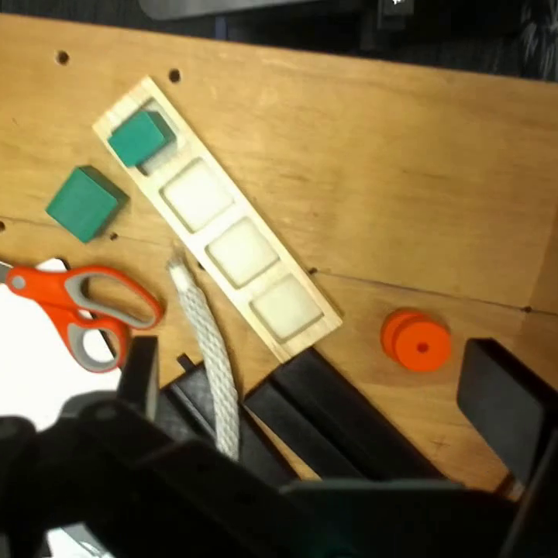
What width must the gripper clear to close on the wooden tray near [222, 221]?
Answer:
55 mm
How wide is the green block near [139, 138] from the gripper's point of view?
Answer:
39 mm
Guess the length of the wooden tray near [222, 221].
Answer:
217 mm
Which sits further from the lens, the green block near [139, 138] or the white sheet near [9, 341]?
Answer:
The white sheet
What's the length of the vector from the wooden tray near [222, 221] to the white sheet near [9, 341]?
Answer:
200 mm
